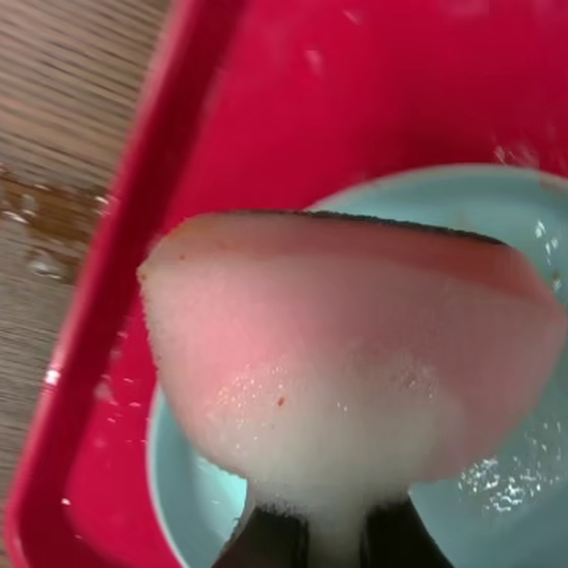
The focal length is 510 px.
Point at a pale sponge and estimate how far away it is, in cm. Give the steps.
Location: (357, 333)
Endpoints: (353, 218), (353, 516)
Span in pixels = 516 − 218 = 298 px
Physical span ≈ 4.3 cm
Depth = focal length × physical span ÷ span in pixels = 510 × 4.3 ÷ 298 = 7.4 cm
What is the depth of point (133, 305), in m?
0.16
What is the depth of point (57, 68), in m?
0.13
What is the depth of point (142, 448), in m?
0.17
